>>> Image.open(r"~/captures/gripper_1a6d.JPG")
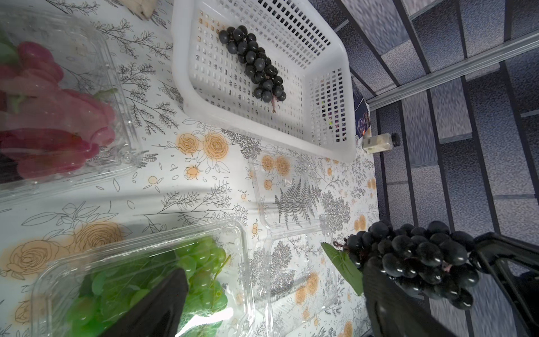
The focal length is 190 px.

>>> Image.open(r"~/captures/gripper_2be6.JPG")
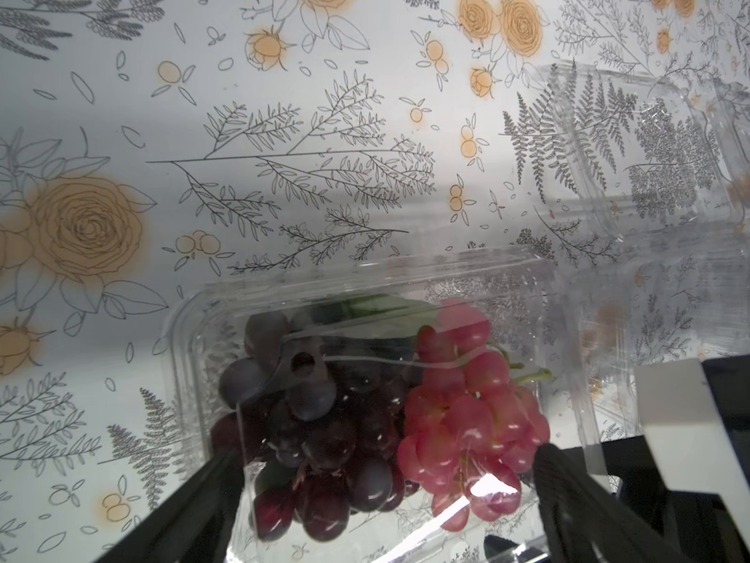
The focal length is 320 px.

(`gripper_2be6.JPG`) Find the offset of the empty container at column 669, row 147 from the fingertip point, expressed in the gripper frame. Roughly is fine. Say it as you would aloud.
Twenty-seven centimetres to the right, six centimetres up, twenty-six centimetres forward.

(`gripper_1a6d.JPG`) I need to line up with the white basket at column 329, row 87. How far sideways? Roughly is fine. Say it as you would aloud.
Thirteen centimetres to the right.

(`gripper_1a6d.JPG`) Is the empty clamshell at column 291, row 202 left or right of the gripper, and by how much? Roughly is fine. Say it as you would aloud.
Four centimetres to the right.

